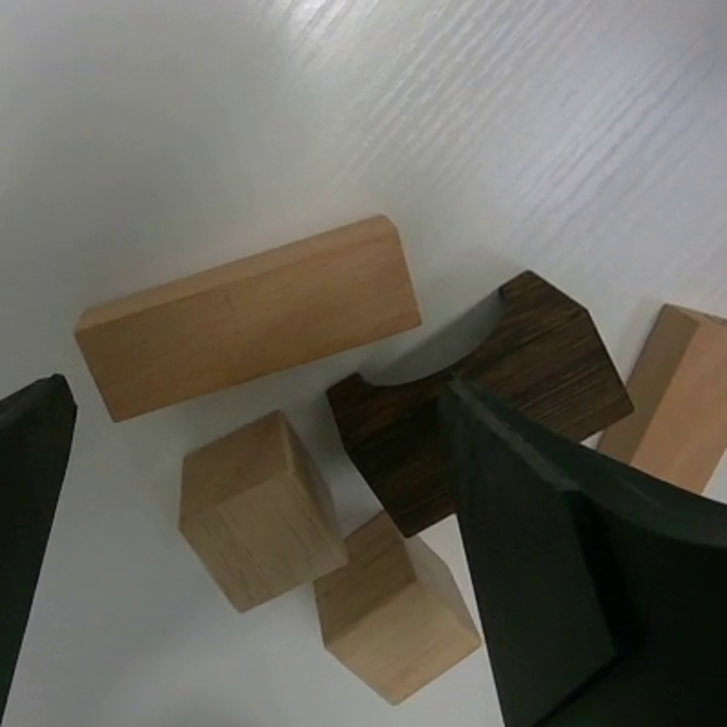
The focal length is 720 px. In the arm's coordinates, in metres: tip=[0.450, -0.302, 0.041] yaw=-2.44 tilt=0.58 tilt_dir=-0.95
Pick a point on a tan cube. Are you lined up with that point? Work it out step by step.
Tan cube: at (259, 520)
Spot straight below the gripper: (250, 371)
Offset right in the picture ~ 0.001 m
Offset up in the picture ~ -0.030 m
Picture right, in the arm's axes = (cos(yaw), sin(yaw)) = (cos(-2.44), sin(-2.44)) = (-0.764, -0.645)
Picture up, in the arm's axes = (-sin(yaw), cos(yaw)) = (0.645, -0.764)
Move = offset right * picture right + offset up * picture up = 0.001 * (-0.764, -0.645) + (-0.030) * (0.645, -0.764) = (-0.020, 0.022) m
Goal = tip + move = (0.450, -0.302) + (-0.020, 0.022) = (0.430, -0.280) m
Length of the move = sqrt((-0.020)**2 + 0.022**2) = 0.030 m
Lined up (within 0.02 m)? 0.030 >= 0.02, so no
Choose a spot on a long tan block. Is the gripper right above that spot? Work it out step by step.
Long tan block: at (303, 301)
Spot straight below the gripper: (250, 371)
Offset right in the picture ~ 0.011 m
Offset up in the picture ~ 0.017 m
Picture right, in the arm's axes = (cos(yaw), sin(yaw)) = (cos(-2.44), sin(-2.44)) = (-0.764, -0.645)
Picture up, in the arm's axes = (-sin(yaw), cos(yaw)) = (0.645, -0.764)
Move = offset right * picture right + offset up * picture up = 0.011 * (-0.764, -0.645) + 0.017 * (0.645, -0.764) = (0.003, -0.020) m
Goal = tip + move = (0.450, -0.302) + (0.003, -0.020) = (0.453, -0.322) m
Length of the move = sqrt(0.003**2 + (-0.020)**2) = 0.02022 m
Lined up (within 0.02 m)? 0.02022 >= 0.02, so no
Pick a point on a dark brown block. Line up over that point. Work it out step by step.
Dark brown block: at (542, 361)
Spot straight below the gripper: (250, 371)
Offset right in the picture ~ 0.063 m
Offset up in the picture ~ 0.005 m
Picture right, in the arm's axes = (cos(yaw), sin(yaw)) = (cos(-2.44), sin(-2.44)) = (-0.764, -0.645)
Picture up, in the arm's axes = (-sin(yaw), cos(yaw)) = (0.645, -0.764)
Move = offset right * picture right + offset up * picture up = 0.063 * (-0.764, -0.645) + 0.005 * (0.645, -0.764) = (-0.045, -0.044) m
Goal = tip + move = (0.450, -0.302) + (-0.045, -0.044) = (0.405, -0.346) m
Length of the move = sqrt((-0.045)**2 + (-0.044)**2) = 0.063 m
Lined up before moving (within 0.02 m)? 0.063 >= 0.02, so no
